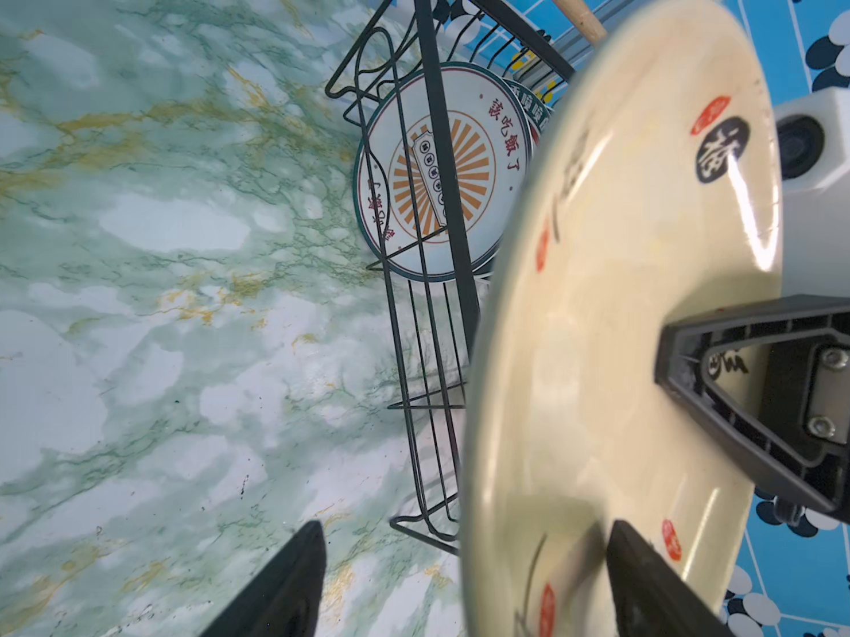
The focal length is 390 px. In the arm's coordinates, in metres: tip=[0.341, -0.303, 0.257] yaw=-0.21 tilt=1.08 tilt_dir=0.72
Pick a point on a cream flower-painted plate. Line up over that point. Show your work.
Cream flower-painted plate: pixel (643, 235)
Spot straight below the gripper: (182, 489)
Gap right in the image ≈ 0.012 m
Gap up in the image ≈ 0.066 m
Image right, in the arm's axes = (cos(yaw), sin(yaw)) = (cos(-0.21), sin(-0.21)) = (0.978, -0.208)
Image up, in the arm's axes = (-sin(yaw), cos(yaw)) = (0.208, 0.978)
Move = gap right × image right + gap up × image up = 0.012 × (0.978, -0.208) + 0.066 × (0.208, 0.978) = (0.025, 0.062) m
Target = tip + move = (0.341, -0.303) + (0.025, 0.062) = (0.366, -0.241) m
Distance to move = √(0.025² + 0.062²) = 0.067 m
Lined up before moving (within 0.02 m)? 0.067 ≥ 0.02, so no
